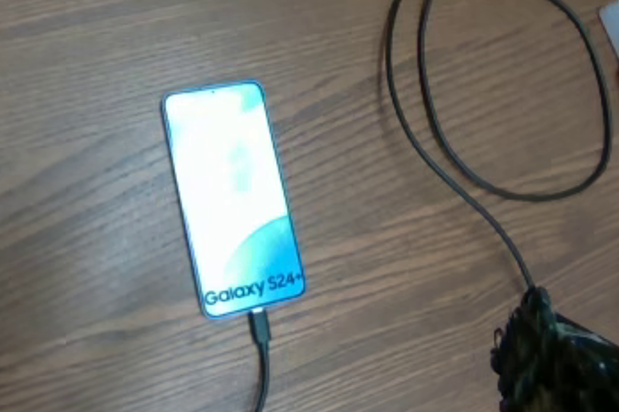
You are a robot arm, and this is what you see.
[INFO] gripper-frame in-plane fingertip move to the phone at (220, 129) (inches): 0.5 left and 4.4 down
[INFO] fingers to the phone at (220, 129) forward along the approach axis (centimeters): 30.2
